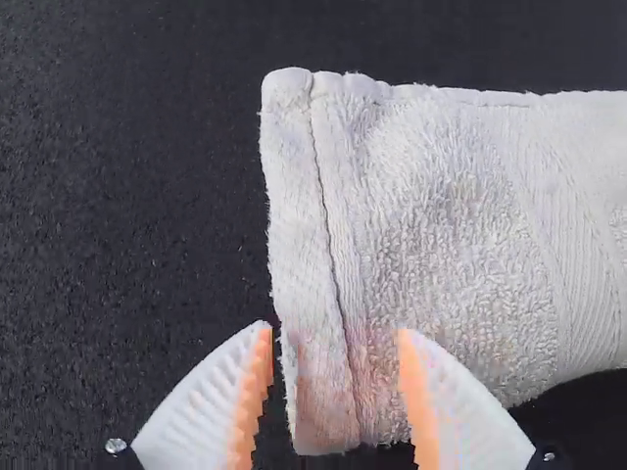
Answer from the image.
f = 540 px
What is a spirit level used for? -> It is used to check whether a surface is perfectly horizontal or vertical.
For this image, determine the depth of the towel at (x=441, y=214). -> ~134 millimetres
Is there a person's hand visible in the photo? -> No, there isn't.
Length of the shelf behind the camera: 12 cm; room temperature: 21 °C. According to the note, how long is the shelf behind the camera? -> 12 cm
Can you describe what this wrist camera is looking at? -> A white terry towel with a stitched hem lies on a dark, textured surface. Two gripper fingers with ribbed white sides and orange inner pads reach in from the bottom edge, on either side of the towel's near corner.
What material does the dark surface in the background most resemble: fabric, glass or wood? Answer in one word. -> Fabric
